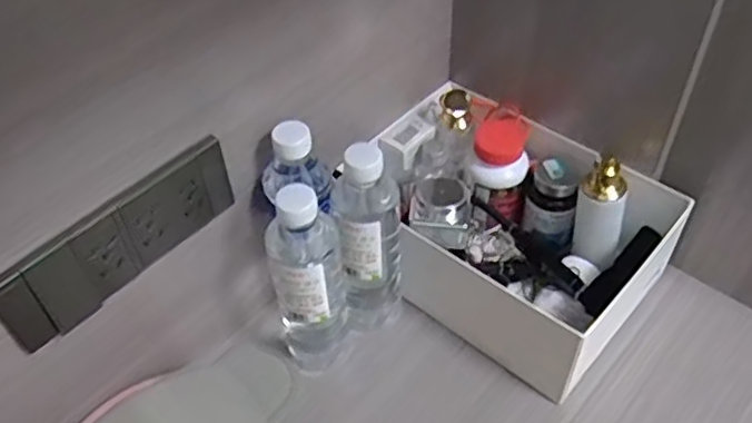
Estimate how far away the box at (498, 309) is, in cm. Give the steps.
Endpoints: (377, 135), (634, 311)
Actual size ~ 31.5 cm
Size in the image = sqrt((634 - 377)**2 + (311 - 135)**2) = 311 px
Focal length ~ 710 px
Distance from the camera = focal length * actual size / size in the image = 710 * 31.5 / 311 = 71.9 cm
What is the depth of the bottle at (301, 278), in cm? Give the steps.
Endpoints: (291, 183), (322, 370)
Actual size ~ 16.7 cm
Size in the image = sqrt((322 - 291)**2 + (370 - 183)**2) = 190 px
Distance from the camera = focal length * actual size / size in the image = 710 * 16.7 / 190 = 62.4 cm
